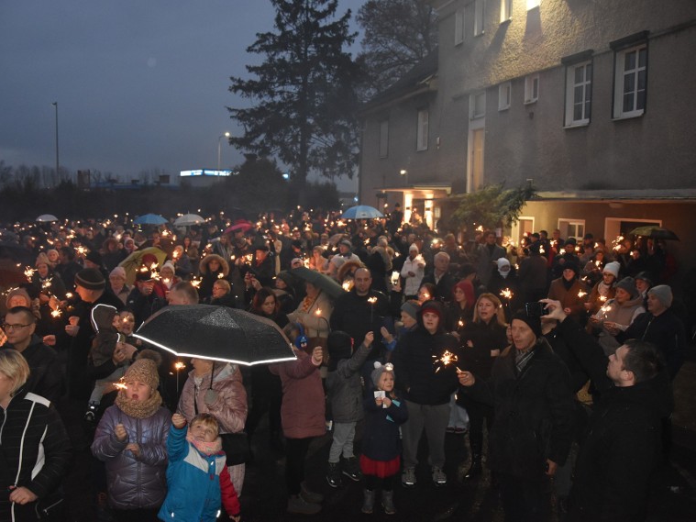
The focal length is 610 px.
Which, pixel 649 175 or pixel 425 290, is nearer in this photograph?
pixel 425 290

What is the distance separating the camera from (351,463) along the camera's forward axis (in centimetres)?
652

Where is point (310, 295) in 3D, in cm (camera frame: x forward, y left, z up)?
(768, 48, -44)

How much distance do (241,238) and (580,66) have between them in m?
10.7

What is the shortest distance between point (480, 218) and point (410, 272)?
315 inches

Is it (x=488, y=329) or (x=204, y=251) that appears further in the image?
(x=204, y=251)

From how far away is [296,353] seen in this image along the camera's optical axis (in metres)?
5.72

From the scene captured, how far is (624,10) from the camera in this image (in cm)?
1532

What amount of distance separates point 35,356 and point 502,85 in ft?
62.6

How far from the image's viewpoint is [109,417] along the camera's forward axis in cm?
429

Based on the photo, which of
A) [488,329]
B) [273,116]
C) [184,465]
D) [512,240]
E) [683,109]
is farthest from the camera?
[273,116]

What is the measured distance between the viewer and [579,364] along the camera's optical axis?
616 cm

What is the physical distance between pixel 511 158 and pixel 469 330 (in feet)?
49.4

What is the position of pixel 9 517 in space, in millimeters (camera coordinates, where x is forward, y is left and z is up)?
(3777, 2109, -1600)

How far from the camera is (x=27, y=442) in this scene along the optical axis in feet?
12.4

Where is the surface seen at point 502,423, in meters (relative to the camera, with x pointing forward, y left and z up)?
(4.68, -1.19, -1.25)

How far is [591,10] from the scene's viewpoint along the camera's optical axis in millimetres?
16526

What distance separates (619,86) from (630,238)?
405 centimetres

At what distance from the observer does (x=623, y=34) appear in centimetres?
1540

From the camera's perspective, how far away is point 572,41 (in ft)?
57.0

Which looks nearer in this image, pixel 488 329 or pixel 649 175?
pixel 488 329

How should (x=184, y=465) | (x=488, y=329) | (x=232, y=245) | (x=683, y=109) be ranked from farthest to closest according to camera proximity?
(x=232, y=245) > (x=683, y=109) > (x=488, y=329) > (x=184, y=465)

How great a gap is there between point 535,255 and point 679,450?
18.6 ft
